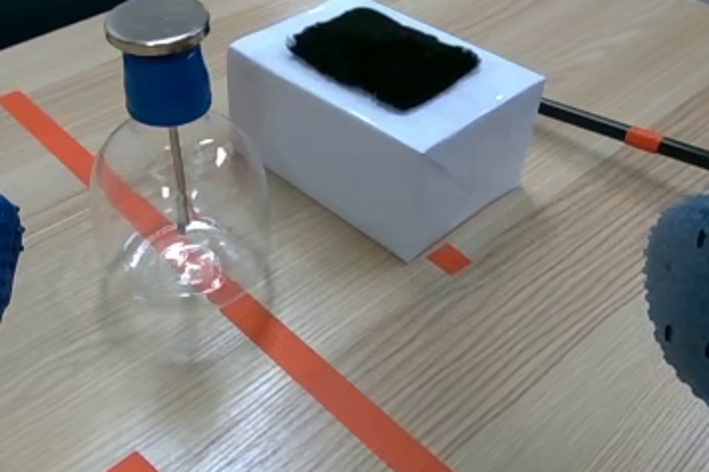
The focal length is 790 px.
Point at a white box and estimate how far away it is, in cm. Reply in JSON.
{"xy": [403, 178], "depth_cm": 41.8}
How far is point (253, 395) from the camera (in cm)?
38.4
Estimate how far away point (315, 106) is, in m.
0.45
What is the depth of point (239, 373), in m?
0.39
